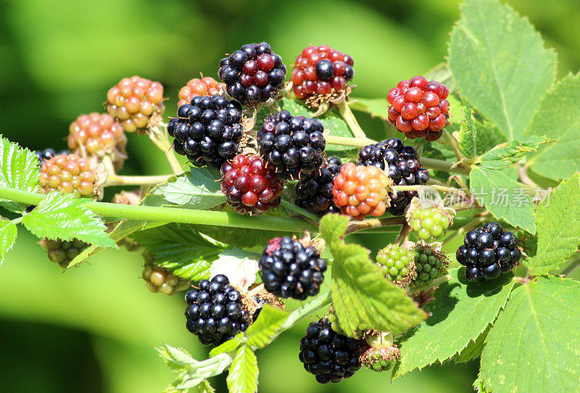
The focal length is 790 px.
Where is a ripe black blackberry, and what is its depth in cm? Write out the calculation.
Pixel: (396, 169)
Opposite edges: (380, 141), (412, 196)
Span in pixels = √((412 − 380)² + (196 − 141)²) = 64 px
Physical span ≈ 1.7 cm
Distance from the camera = focal length × physical span ÷ span in pixels = 790 × 1.7 ÷ 64 = 21.0 cm
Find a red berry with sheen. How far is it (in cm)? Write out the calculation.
Pixel: (419, 108)
Opposite edges: (398, 84), (442, 134)
Span in pixels = √((442 − 398)² + (134 − 84)²) = 67 px
Physical span ≈ 1.8 cm
Distance from the camera = focal length × physical span ÷ span in pixels = 790 × 1.8 ÷ 67 = 21.2 cm
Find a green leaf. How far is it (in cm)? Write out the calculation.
Pixel: (364, 288)
Opposite edges: (320, 221), (396, 333)
Span in pixels = √((396 − 320)² + (333 − 221)²) = 135 px
Physical span ≈ 3.2 cm
Distance from the camera = focal length × physical span ÷ span in pixels = 790 × 3.2 ÷ 135 = 18.7 cm
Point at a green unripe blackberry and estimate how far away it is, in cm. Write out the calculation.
Pixel: (396, 264)
Opposite edges: (384, 248), (410, 281)
Span in pixels = √((410 − 384)² + (281 − 248)²) = 42 px
Physical span ≈ 1.1 cm
Distance from the camera = focal length × physical span ÷ span in pixels = 790 × 1.1 ÷ 42 = 20.7 cm
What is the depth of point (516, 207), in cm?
21.0
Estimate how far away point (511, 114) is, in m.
0.281
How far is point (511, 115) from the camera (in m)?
0.280
